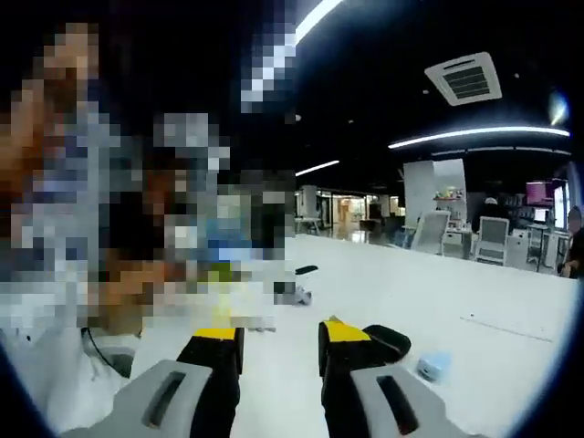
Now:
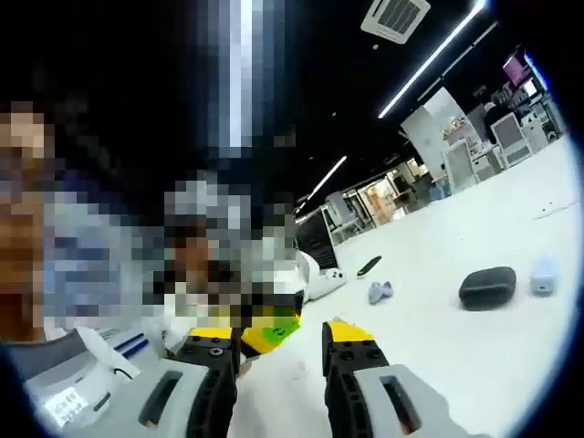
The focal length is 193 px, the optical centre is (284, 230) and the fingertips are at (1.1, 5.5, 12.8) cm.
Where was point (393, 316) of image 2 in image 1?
[301, 322]
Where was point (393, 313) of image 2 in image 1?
[301, 320]
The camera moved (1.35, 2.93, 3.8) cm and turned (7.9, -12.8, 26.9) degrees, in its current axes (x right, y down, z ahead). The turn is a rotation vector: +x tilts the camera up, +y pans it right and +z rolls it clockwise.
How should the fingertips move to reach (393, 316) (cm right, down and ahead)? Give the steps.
Match in image 1: (301, 322)
Lens distortion: too large to triangulate
Depth by eye ≈ 25.9 cm
Right of the camera ≈ 18.1 cm
Down from the camera ≈ 14.1 cm
From the fingertips = (right, down, depth) − fingertips = (18.1, 14.1, 25.9) − (1.1, 5.5, 12.8) = (17.0, 8.6, 13.1) cm
Is that point where the fingertips would close? no
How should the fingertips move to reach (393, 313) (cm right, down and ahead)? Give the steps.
Match in image 1: (301, 320)
Lens distortion: too large to triangulate
Depth by eye ≈ 26.7 cm
Right of the camera ≈ 18.5 cm
Down from the camera ≈ 14.0 cm
From the fingertips = (right, down, depth) − fingertips = (18.5, 14.0, 26.7) − (1.1, 5.5, 12.8) = (17.4, 8.5, 13.9) cm
Is that point where the fingertips would close? no
